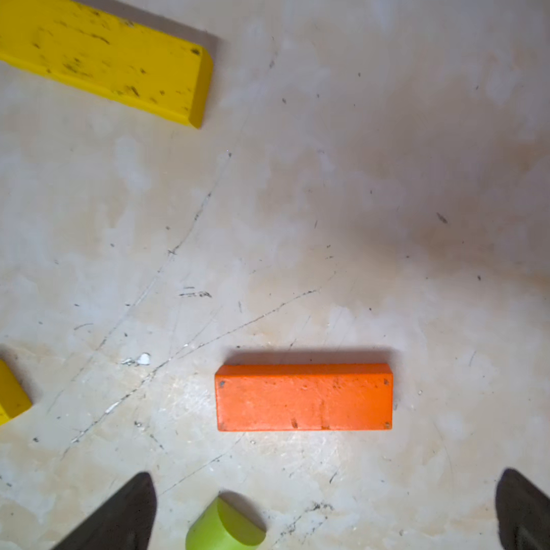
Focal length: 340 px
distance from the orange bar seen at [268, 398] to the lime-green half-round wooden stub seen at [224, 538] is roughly 7.9 cm
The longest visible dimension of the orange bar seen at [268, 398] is 8.9 cm.
